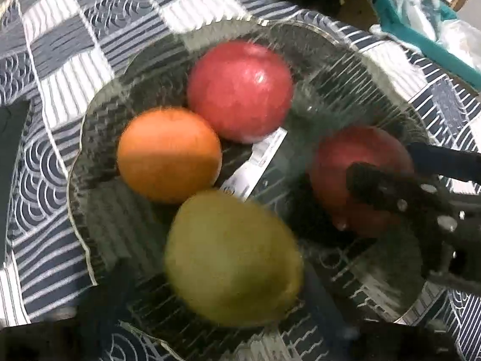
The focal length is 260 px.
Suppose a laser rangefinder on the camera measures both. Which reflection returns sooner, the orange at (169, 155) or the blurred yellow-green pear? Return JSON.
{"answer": "the blurred yellow-green pear"}

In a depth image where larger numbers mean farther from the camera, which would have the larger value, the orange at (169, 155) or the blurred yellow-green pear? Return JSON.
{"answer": "the orange"}

